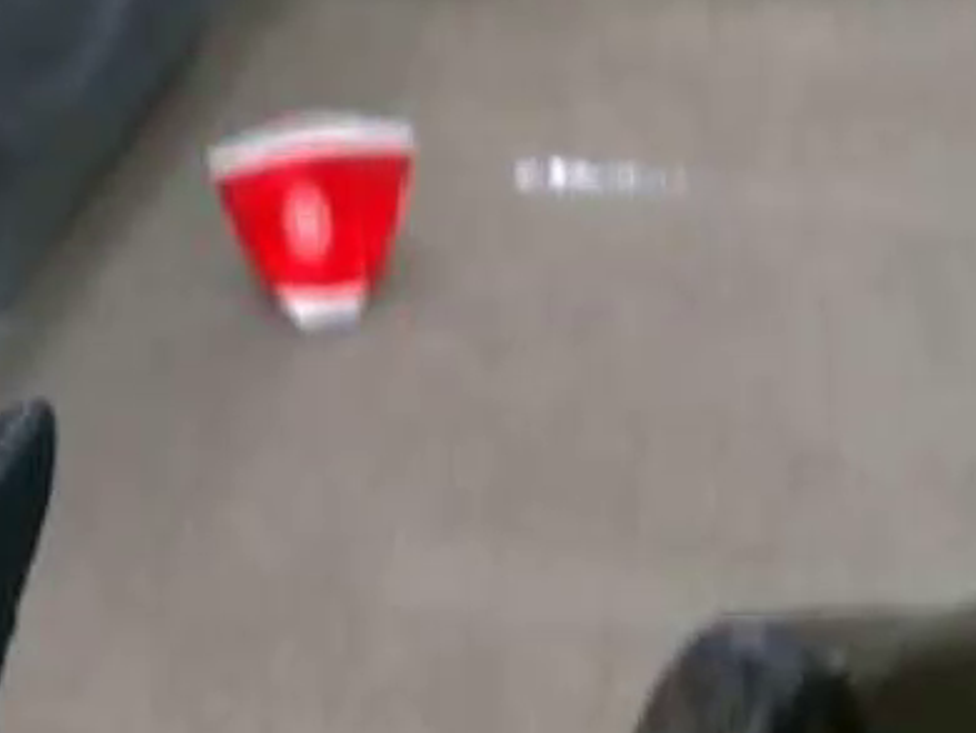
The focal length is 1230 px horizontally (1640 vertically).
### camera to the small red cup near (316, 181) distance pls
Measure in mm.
Approx. 901 mm

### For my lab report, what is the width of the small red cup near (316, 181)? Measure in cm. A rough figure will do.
Approx. 12 cm

